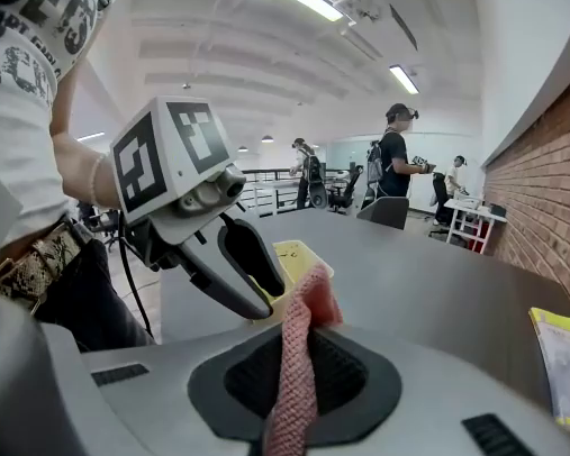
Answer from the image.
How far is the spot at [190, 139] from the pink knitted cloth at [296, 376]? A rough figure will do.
16 cm.
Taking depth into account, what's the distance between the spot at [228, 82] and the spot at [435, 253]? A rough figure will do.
492 cm.
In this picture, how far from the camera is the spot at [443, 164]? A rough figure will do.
306 cm.
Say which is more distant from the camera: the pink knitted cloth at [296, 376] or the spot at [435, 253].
The spot at [435, 253].
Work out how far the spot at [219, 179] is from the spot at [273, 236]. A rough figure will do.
46 cm.
